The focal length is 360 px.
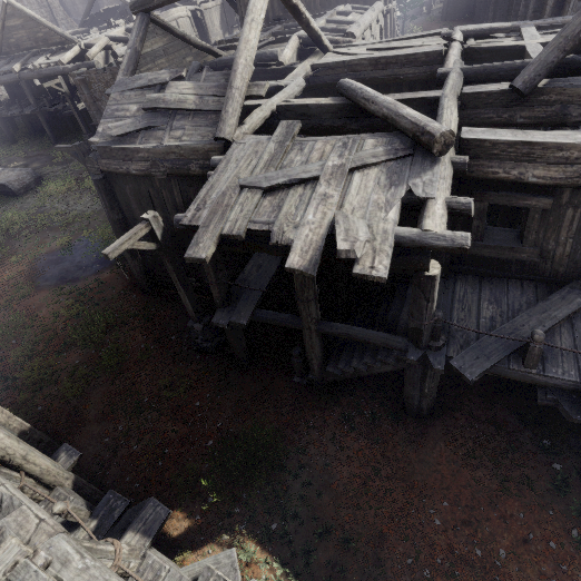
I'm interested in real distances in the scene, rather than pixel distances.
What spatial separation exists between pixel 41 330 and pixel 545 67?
1605 cm

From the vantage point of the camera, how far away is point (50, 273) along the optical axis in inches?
586

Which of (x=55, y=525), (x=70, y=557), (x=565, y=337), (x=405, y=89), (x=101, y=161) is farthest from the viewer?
(x=405, y=89)

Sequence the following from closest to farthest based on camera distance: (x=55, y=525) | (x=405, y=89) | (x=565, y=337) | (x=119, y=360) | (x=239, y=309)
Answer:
(x=55, y=525) → (x=565, y=337) → (x=239, y=309) → (x=119, y=360) → (x=405, y=89)

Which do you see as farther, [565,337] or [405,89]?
[405,89]

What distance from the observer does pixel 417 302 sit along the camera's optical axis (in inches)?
251

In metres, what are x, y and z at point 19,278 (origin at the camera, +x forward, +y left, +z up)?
(14.82, 11.42, 0.54)

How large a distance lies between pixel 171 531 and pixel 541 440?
816cm

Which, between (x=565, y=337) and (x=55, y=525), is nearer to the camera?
(x=55, y=525)

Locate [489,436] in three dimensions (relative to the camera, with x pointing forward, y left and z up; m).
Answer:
(8.17, -4.40, -3.21)

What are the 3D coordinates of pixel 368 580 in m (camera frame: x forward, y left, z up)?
(6.83, -1.42, -5.25)

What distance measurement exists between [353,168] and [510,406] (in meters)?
6.68

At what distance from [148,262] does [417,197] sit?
32.5 ft

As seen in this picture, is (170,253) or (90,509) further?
(170,253)

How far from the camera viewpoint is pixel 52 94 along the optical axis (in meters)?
26.2

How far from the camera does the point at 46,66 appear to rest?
23432 mm

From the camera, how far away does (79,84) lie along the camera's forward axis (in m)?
21.3

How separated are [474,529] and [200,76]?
1208 cm

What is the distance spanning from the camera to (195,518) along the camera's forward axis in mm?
7976

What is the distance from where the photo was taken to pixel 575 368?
6.29m

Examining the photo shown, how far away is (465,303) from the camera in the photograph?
7.62m

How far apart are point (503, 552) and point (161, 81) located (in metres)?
13.1

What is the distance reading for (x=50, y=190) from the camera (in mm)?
20370
